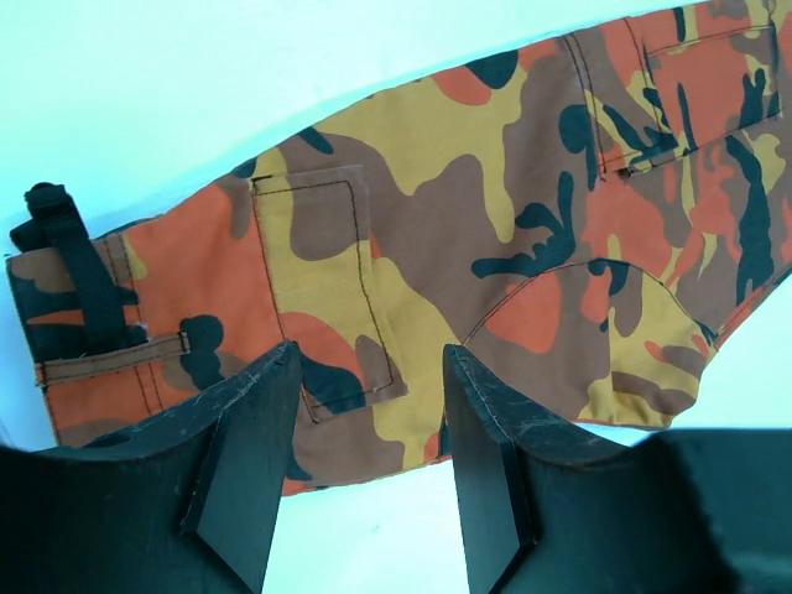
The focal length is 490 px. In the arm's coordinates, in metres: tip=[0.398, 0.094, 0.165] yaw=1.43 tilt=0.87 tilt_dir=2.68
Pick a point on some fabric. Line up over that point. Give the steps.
Fabric: pixel (564, 207)
Spot straight below the gripper: (301, 318)
Error right in the image ≈ 0.179 m
Error up in the image ≈ 0.067 m
Image right, in the arm's axes = (cos(yaw), sin(yaw)) = (cos(1.43), sin(1.43)) = (0.140, 0.990)
Image up, in the arm's axes = (-sin(yaw), cos(yaw)) = (-0.990, 0.140)
Move = error right × image right + error up × image up = 0.179 × (0.140, 0.990) + 0.067 × (-0.990, 0.140) = (-0.041, 0.187) m
Goal = tip + move = (0.398, 0.094) + (-0.041, 0.187) = (0.357, 0.281) m
Length of the move = √((-0.041)² + 0.187²) = 0.191 m
Lined up before moving (within 0.02 m)? 0.191 ≥ 0.02, so no
